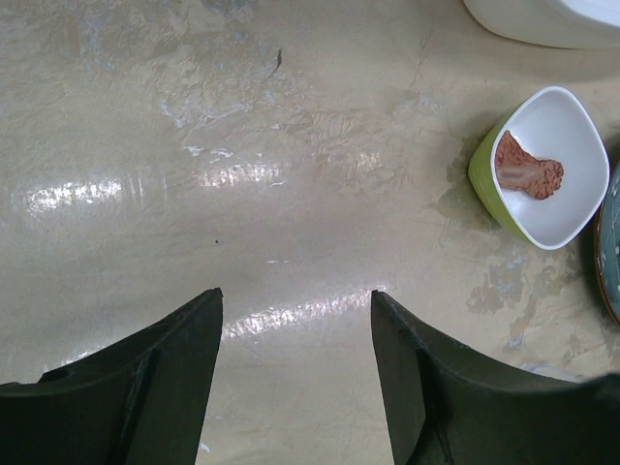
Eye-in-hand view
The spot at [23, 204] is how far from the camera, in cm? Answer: Approx. 19.9 cm
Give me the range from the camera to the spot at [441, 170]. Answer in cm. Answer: Approx. 28.7 cm
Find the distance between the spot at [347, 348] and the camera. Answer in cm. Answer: Approx. 26.6 cm
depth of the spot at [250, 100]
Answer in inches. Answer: Approx. 9.3 in
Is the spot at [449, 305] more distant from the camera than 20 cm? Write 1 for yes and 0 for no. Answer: 1
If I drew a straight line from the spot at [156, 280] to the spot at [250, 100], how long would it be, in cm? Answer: Approx. 12.5 cm
